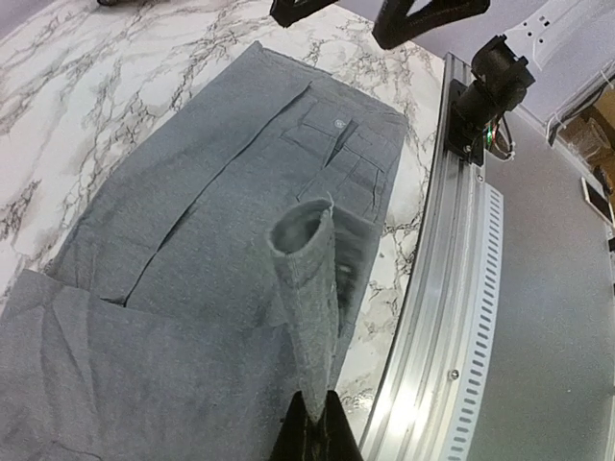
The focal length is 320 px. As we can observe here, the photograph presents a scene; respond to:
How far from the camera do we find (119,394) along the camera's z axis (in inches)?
7.53

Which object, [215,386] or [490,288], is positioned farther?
[490,288]

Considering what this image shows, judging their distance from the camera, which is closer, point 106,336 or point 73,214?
point 106,336

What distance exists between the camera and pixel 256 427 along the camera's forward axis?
0.706ft

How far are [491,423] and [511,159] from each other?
1.354 ft

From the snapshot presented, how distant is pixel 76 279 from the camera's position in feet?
0.695

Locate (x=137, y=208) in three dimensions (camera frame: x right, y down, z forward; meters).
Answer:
(-0.153, -0.025, 0.253)

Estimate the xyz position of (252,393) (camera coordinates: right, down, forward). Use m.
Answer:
(-0.046, 0.118, 0.223)

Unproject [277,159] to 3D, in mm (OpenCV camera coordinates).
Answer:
(-36, -77, 316)

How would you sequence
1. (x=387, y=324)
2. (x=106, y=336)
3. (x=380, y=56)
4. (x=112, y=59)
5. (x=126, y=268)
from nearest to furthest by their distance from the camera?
(x=106, y=336)
(x=126, y=268)
(x=387, y=324)
(x=112, y=59)
(x=380, y=56)

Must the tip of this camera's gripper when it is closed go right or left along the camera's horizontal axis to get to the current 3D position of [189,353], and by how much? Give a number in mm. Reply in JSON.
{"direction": "left", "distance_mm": 94}

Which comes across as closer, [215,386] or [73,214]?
[215,386]

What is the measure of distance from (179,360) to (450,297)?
0.271 m

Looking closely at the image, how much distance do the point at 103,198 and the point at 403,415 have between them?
33.0 centimetres

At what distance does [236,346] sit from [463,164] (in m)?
0.377

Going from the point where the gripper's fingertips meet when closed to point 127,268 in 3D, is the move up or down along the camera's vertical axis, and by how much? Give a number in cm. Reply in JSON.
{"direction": "up", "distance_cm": 2.8}

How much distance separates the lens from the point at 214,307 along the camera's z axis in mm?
241

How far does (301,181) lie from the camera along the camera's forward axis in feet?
1.026

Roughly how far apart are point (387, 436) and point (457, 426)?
0.084 meters

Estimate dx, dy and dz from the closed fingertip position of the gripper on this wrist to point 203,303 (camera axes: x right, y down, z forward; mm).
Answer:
(-87, -1, 147)

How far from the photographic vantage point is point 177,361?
0.215 meters

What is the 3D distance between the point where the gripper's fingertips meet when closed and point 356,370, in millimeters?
188

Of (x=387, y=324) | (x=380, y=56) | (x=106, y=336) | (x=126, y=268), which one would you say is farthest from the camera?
(x=380, y=56)

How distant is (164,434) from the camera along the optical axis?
0.629 feet

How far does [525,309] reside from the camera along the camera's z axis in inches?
13.89

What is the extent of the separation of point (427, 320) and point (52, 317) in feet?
1.114

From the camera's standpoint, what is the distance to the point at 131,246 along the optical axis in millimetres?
241
